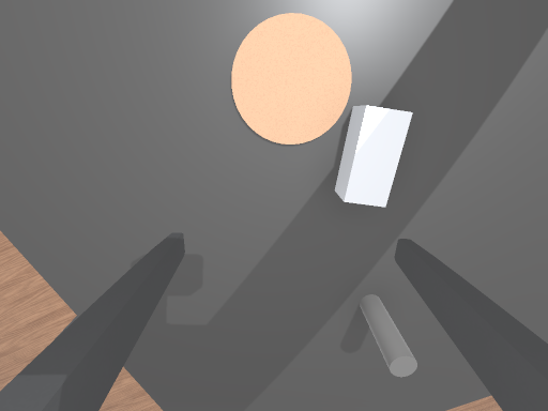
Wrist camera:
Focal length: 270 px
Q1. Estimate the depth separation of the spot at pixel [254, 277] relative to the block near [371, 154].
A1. 0.077 m.

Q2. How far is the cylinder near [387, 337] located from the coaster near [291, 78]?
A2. 0.247 m.

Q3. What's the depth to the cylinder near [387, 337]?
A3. 0.252 m.

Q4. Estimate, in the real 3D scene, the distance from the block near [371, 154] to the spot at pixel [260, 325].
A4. 0.228 m.

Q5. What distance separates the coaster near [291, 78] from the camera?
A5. 0.232 m.

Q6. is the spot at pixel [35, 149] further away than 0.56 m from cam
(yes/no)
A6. No.

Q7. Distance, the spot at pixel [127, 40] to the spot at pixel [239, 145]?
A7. 0.122 m.

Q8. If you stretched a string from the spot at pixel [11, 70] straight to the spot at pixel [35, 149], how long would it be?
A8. 0.066 m.

